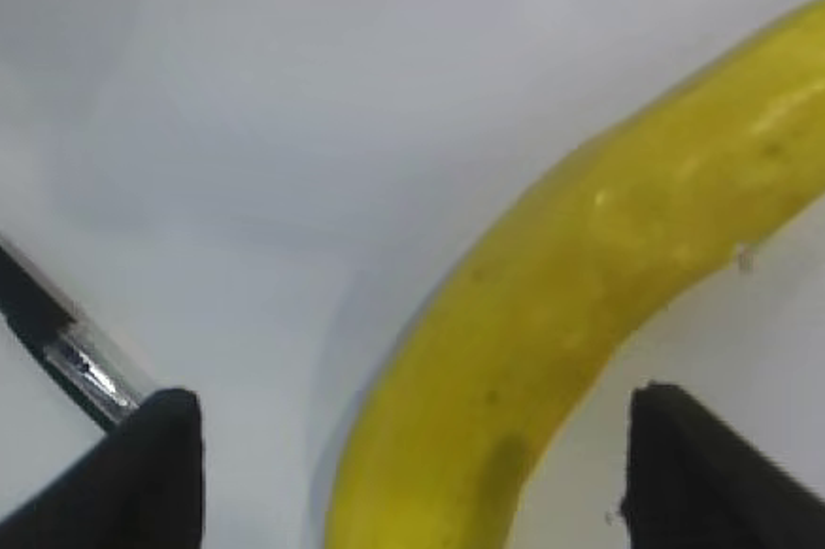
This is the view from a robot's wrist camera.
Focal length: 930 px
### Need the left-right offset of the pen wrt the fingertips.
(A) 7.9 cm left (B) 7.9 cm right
(A) 7.9 cm left

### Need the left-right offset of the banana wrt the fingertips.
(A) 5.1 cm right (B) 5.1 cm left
(A) 5.1 cm right

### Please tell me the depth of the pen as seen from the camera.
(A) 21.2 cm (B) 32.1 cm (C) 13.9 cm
(A) 21.2 cm

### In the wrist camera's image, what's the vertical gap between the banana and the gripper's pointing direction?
1.8 cm up

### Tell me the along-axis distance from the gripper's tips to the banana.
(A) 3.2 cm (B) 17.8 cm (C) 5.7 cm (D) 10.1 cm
(C) 5.7 cm

